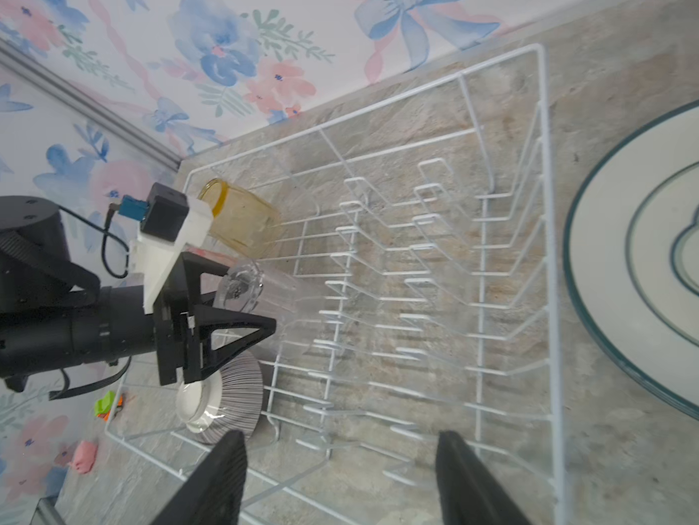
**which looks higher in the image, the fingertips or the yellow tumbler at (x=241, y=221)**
the yellow tumbler at (x=241, y=221)

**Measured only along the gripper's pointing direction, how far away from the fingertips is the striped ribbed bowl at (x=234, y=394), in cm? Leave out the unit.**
20.5

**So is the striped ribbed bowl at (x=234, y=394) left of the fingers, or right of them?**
left

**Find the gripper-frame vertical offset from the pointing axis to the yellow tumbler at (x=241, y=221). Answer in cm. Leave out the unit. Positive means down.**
6.8

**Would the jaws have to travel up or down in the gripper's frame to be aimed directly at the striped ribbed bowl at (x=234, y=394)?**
down

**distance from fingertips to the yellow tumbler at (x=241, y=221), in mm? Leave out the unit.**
374

